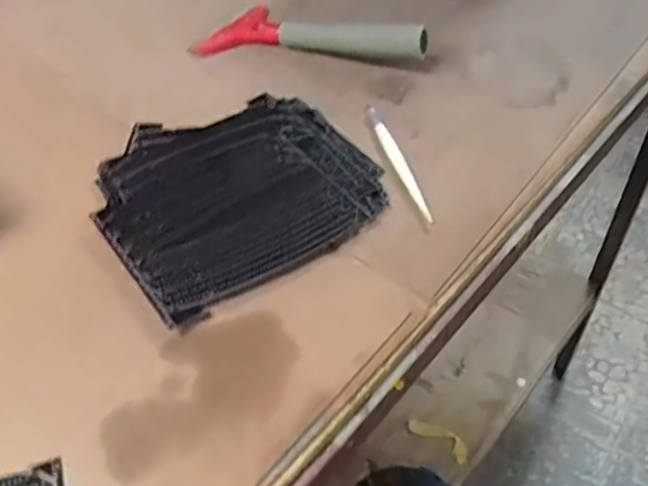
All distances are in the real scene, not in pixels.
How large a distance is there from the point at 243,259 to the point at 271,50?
9.93 inches

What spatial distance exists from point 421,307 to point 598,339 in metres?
0.93

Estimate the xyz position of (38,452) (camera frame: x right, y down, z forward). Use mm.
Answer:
(-152, 112, 360)

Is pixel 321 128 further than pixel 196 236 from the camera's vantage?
Yes

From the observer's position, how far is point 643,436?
1.10 meters

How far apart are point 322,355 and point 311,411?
3.9 centimetres

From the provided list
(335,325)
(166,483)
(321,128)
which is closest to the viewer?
(166,483)

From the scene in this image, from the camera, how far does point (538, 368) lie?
0.96 metres

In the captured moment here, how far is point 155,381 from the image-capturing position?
0.39 metres

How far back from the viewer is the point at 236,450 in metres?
0.36

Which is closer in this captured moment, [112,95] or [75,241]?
[75,241]

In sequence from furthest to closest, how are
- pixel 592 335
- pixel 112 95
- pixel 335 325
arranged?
pixel 592 335, pixel 112 95, pixel 335 325

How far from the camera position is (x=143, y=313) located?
0.42m

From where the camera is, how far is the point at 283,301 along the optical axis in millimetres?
423

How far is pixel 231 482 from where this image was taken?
346 millimetres

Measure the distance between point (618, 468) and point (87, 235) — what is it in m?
0.97

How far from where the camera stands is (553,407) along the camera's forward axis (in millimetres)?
1146

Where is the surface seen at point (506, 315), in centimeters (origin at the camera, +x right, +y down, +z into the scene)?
(27.4, 10.8, 97.8)

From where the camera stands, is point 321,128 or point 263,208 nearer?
point 263,208

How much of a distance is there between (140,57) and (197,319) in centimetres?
32.9

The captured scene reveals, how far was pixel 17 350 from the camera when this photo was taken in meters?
0.41

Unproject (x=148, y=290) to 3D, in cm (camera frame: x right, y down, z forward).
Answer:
(-11.0, 3.0, 42.1)

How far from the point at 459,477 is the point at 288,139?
54.4 centimetres
